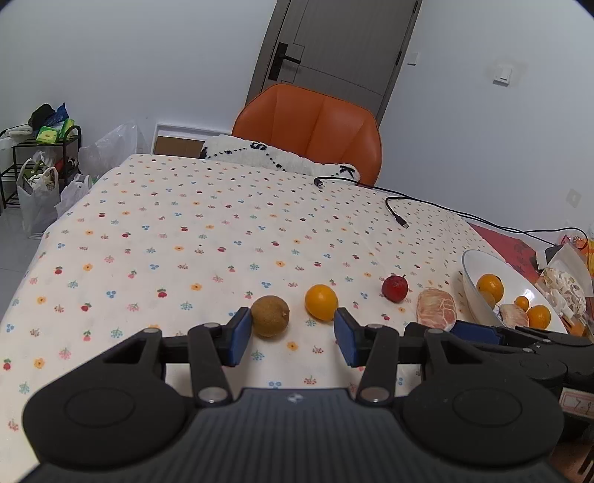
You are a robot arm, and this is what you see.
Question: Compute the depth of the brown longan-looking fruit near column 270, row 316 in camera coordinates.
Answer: Looks like 16 centimetres.

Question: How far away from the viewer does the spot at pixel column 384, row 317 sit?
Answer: Estimated at 23 centimetres.

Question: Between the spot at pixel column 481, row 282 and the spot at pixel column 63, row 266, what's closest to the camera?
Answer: Pretty sure it's the spot at pixel column 63, row 266.

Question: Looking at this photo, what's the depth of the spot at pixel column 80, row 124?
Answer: Close to 117 centimetres.

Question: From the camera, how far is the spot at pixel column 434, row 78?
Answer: I'd say 120 centimetres.

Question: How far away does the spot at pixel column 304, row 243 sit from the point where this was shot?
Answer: 29 centimetres.

